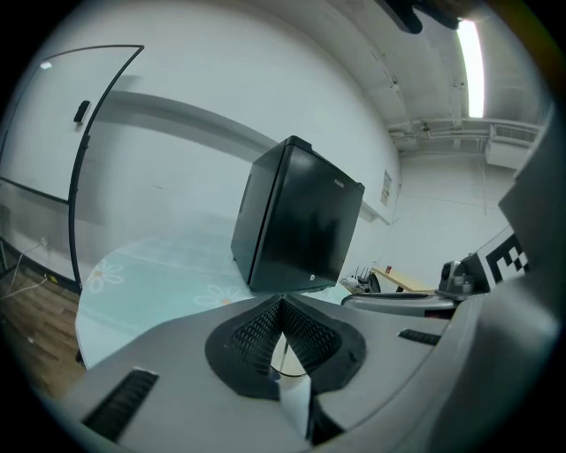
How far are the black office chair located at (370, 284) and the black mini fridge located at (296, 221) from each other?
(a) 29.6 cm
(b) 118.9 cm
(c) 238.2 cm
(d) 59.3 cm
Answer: c
